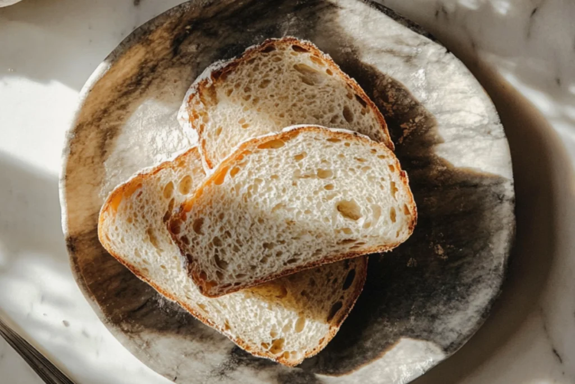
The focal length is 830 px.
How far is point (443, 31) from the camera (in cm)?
40.1
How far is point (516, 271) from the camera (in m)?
0.40
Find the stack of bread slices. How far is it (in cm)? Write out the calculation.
Location: (266, 200)
Edge pixels: (206, 322), (335, 65)
Size in the image = sqrt((335 - 206)^2 + (322 - 65)^2) = 288 px
True size ≈ 13.4 cm
Distance = focal length * true size / size in the image = 830 * 13.4 / 288 = 38.6 cm
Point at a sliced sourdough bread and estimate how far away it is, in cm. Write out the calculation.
Location: (240, 313)
Edge pixels: (106, 200), (332, 336)
Size in the image = sqrt((332 - 106)^2 + (336 - 200)^2) = 264 px
True size ≈ 12.5 cm
Distance = focal length * true size / size in the image = 830 * 12.5 / 264 = 39.3 cm
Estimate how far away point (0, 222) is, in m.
0.47
